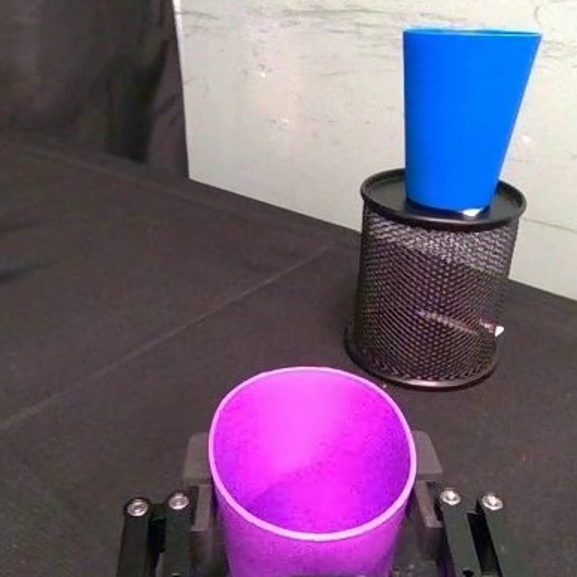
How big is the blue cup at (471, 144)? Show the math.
True size: about 8.4 cm
Edges: (471, 30), (471, 209)
Size in pixels = 209 - 30 = 179 px
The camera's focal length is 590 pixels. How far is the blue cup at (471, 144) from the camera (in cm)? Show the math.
Depth = focal length * true size / size in pixels = 590 * 8.4 / 179 = 27.7 cm
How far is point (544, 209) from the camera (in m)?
0.668
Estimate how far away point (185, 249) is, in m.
0.481
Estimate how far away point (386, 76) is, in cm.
75.2
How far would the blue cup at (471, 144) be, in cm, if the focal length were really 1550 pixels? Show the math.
Depth = focal length * true size / size in pixels = 1550 * 8.4 / 179 = 72.7 cm
